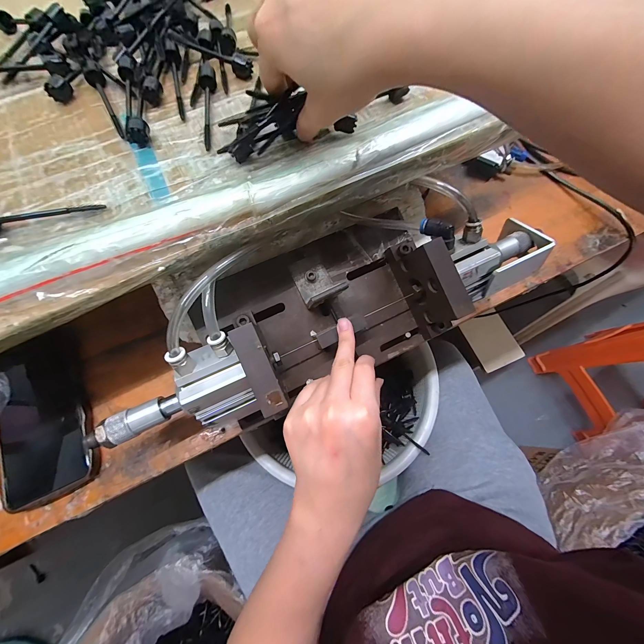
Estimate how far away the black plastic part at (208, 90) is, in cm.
24.2
